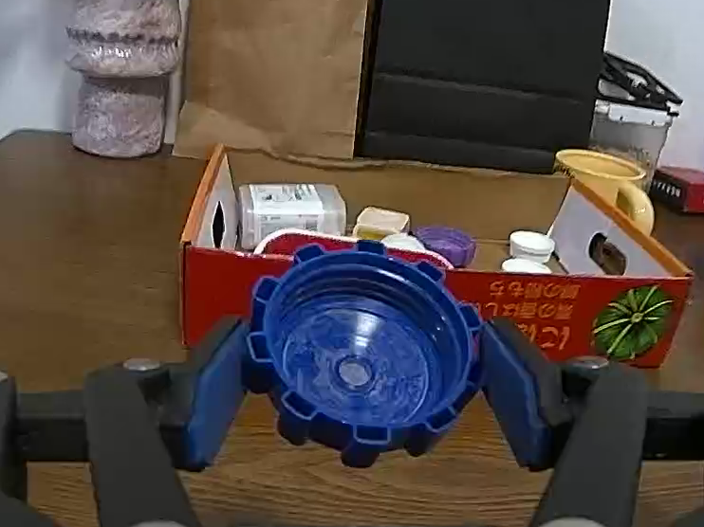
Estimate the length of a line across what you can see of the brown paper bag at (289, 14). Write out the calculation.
Physical size ≈ 20.8 cm
Edges: (190, 4), (366, 23)
Size in the image = √((366 − 190)² + (23 − 4)²) = 177 px
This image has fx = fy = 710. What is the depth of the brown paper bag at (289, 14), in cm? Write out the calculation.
Distance from the camera = focal length × physical size ÷ size in the image = 710 × 20.8 ÷ 177 = 83.4 cm
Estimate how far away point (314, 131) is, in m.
0.79
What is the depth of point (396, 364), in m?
0.15
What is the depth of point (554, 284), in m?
0.42
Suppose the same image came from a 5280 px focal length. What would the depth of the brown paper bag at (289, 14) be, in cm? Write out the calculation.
Distance from the camera = focal length × physical size ÷ size in the image = 5280 × 20.8 ÷ 177 = 620.5 cm
